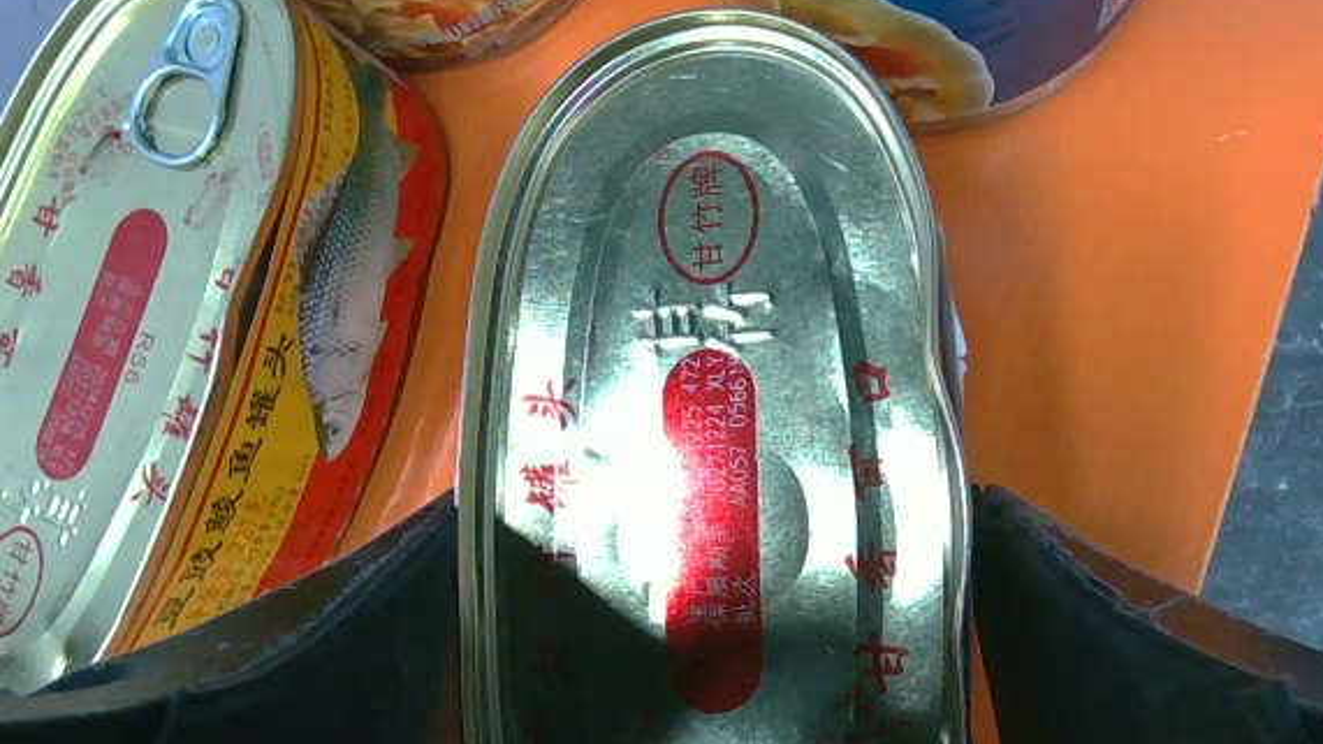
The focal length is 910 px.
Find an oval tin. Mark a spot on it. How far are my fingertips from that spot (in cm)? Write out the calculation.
Where the fingertips would meet: at (730, 518), depth ≈ 14.9 cm
Oval tin: at (712, 483), depth ≈ 10.9 cm
Ahead = object depth - fingertip depth = 10.9 - 14.9 = -4.0 cm
Right of the fingertips ≈ -0.2 cm
Down from the fingertips ≈ -0.9 cm
Straight-line distance = √(ahead² + right² + down²) = √((-4.0)² + (-0.2)² + (-0.9)²) = 4.1 cm
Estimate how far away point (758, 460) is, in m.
0.109
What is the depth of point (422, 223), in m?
0.179
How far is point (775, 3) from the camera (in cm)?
12.8
